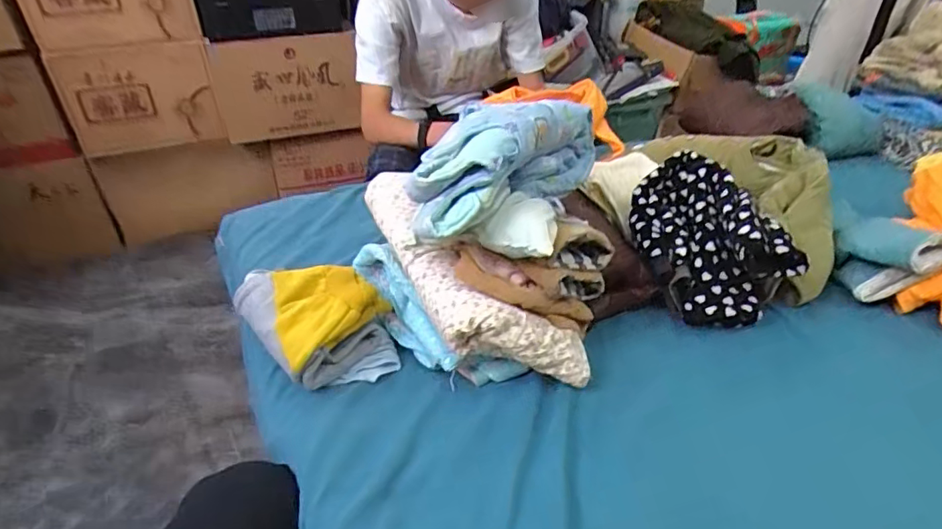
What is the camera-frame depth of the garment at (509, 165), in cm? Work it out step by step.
Opposite edges: (407, 192), (591, 117)
Actual span across the line of sight ≈ 24.0 cm
Span in the image = sqrt((591 - 407)^2 + (192 - 117)^2) = 199 px
Focal length ≈ 540 px
Distance = focal length * actual span / span in the image = 540 * 24.0 / 199 = 65.1 cm
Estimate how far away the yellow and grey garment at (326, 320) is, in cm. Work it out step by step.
Opposite edges: (235, 309), (392, 309)
Actual span across the line of sight ≈ 20.1 cm
Span in the image = 392 - 235 = 157 px
Distance = focal length * actual span / span in the image = 540 * 20.1 / 157 = 69.1 cm
